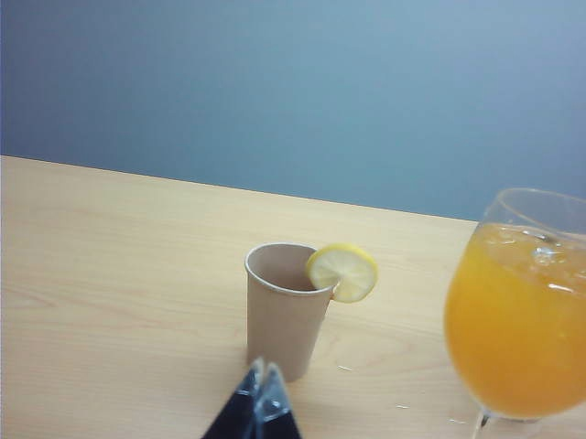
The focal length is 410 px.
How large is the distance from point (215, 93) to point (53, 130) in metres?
0.30

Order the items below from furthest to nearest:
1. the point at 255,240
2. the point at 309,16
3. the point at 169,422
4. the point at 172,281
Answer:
the point at 309,16
the point at 255,240
the point at 172,281
the point at 169,422

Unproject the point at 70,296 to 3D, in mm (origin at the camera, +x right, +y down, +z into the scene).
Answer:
(-221, 73, 400)

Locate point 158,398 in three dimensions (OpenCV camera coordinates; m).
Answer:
(-0.104, 0.130, 0.305)

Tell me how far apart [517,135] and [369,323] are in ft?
1.57

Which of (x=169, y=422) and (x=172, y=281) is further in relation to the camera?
(x=172, y=281)

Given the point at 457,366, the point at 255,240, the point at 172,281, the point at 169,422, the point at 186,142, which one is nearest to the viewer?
the point at 457,366

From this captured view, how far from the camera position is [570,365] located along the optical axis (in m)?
0.16

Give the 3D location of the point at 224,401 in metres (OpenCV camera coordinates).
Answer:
(-0.057, 0.134, 0.310)

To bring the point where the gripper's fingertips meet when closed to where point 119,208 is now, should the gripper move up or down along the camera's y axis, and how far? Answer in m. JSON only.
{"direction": "up", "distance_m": 0.056}

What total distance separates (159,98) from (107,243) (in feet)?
1.00

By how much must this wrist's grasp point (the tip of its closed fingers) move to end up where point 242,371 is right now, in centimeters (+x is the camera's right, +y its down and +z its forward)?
(-3.9, 8.5, 24.4)

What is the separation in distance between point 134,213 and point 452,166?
52.9cm

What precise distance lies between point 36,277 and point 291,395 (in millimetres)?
286

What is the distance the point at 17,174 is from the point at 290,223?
1.452 feet

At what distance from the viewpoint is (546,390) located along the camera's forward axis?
0.561 ft

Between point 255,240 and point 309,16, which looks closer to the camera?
point 255,240

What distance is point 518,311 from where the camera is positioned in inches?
6.57

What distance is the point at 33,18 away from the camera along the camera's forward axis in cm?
65.3

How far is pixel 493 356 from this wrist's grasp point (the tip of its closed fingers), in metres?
0.12

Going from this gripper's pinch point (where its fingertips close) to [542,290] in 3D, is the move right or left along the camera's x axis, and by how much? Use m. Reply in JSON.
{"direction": "right", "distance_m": 0.103}

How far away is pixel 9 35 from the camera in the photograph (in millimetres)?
664

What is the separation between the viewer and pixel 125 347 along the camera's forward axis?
1.145 feet

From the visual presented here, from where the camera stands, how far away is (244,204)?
67.9 cm

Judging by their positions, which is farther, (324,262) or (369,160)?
(369,160)

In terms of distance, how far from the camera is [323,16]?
638 mm

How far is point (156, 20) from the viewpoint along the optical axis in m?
0.65
